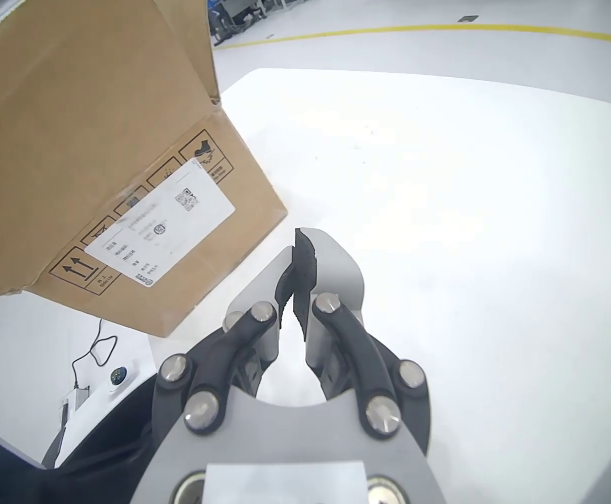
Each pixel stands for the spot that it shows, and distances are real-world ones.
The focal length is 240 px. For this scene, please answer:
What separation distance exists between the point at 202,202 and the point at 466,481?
0.320 metres

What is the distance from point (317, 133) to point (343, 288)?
1.318 feet

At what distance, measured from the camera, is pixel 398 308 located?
22.4 cm

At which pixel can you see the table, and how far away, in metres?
(437,191), 0.271 metres

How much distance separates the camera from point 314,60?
217.6cm

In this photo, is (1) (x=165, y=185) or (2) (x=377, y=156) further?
(2) (x=377, y=156)

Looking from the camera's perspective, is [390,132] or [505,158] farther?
[390,132]

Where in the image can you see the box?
[112, 141]

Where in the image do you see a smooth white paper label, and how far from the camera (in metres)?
(162, 223), 0.239 metres

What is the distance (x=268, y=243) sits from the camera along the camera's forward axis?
330 millimetres

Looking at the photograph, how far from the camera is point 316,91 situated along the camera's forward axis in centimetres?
50.8

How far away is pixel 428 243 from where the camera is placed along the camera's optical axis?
245 mm

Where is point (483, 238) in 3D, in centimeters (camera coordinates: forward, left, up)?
(22.7, -16.8, 1.2)

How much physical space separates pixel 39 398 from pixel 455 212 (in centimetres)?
219.1

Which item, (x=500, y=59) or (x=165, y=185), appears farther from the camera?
(x=500, y=59)

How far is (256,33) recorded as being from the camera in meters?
3.579

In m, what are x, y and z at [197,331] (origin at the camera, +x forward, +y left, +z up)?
(0.294, 0.137, -0.100)

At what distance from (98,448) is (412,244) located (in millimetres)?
839

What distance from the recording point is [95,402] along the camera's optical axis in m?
0.601

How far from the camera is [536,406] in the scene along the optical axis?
0.156 m
